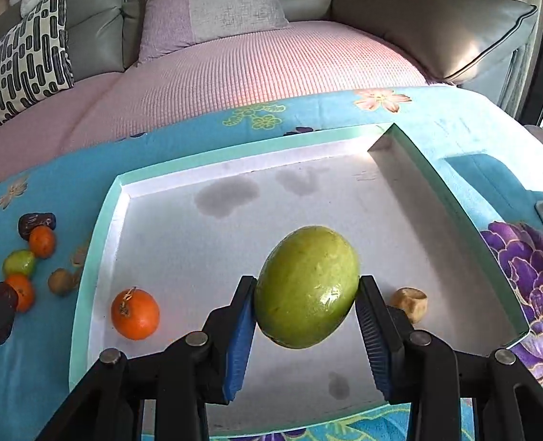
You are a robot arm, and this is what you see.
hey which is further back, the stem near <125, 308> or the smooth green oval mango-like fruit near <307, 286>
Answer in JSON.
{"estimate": "stem"}
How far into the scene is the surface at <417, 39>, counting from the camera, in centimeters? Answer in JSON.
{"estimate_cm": 44.4}
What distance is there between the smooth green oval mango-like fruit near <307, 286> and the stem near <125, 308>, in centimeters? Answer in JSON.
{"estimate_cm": 13.8}
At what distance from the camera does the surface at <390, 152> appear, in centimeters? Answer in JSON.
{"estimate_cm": 28.0}
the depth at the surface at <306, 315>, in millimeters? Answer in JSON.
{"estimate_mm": 98}
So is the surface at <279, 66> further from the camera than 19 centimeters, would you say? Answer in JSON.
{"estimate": true}
